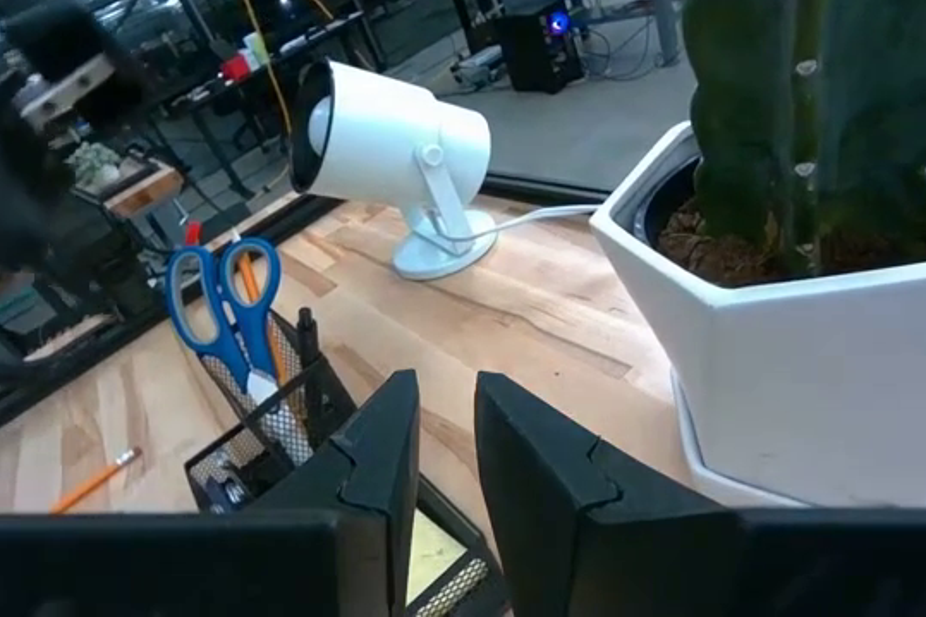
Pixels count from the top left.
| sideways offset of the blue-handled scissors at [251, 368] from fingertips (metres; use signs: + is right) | -0.095 |
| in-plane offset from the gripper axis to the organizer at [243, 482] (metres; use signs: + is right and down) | -0.104, 0.157 |
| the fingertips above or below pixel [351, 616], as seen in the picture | above |
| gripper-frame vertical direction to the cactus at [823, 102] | up |
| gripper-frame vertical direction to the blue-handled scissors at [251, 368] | down |
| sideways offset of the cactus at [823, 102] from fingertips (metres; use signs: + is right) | 0.101 |
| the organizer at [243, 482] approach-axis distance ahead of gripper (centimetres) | 17.3 |
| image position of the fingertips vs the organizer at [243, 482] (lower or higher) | higher |
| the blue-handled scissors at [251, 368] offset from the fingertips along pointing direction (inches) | 7.2 |
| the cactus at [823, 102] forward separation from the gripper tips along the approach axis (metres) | 0.061 |
